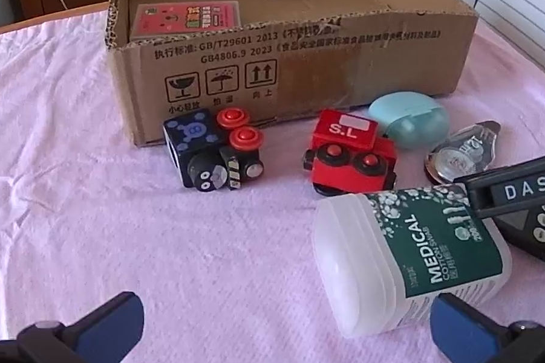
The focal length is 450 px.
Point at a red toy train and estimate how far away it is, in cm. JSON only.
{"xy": [347, 159], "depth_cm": 24.9}
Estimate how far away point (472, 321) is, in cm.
10.4
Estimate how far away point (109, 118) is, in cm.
30.2
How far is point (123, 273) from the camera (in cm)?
22.2
